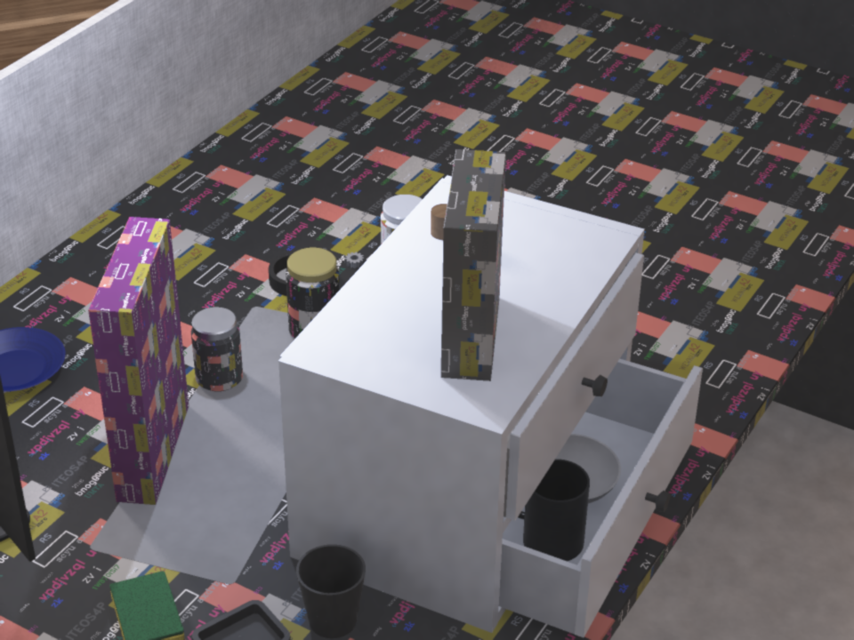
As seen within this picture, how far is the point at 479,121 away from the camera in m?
3.000

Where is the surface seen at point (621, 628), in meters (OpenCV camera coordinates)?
(0.372, 0.592, 3.127)

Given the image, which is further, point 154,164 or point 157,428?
point 154,164

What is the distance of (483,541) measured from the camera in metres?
1.931

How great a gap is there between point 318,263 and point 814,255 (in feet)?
2.735

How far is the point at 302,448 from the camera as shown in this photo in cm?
198.6

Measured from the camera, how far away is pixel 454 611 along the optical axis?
2026 millimetres

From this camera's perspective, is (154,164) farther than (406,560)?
Yes

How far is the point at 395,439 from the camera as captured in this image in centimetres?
190.2

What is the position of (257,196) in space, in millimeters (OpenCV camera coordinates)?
(-290, -212, 2794)

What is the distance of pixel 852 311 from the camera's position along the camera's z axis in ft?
11.249

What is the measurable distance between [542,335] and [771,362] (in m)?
0.616

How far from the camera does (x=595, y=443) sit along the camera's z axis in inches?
87.26

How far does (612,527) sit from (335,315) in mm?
421

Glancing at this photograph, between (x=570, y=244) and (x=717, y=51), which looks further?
(x=717, y=51)

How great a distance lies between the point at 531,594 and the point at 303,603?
0.952 feet

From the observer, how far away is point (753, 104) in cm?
305.9
